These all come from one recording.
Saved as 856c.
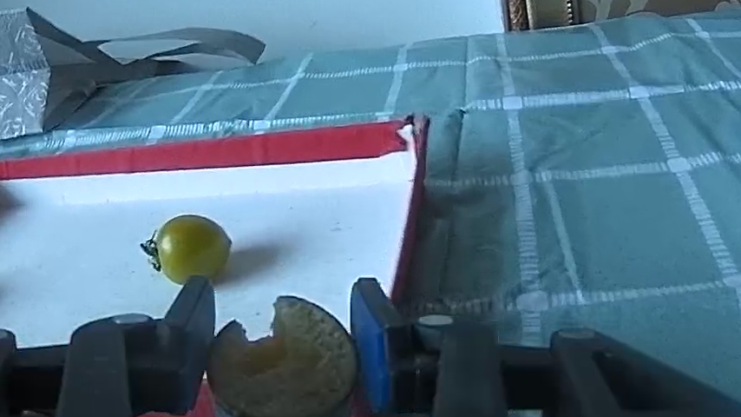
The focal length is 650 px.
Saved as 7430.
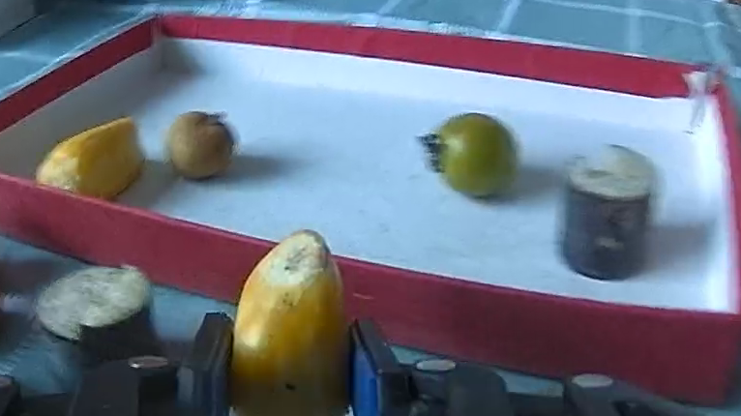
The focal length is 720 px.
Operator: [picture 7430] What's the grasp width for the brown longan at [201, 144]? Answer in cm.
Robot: approx. 3.0 cm
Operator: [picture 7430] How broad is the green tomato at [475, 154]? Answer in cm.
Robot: approx. 3.3 cm
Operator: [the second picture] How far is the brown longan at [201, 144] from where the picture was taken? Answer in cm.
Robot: approx. 30.0 cm
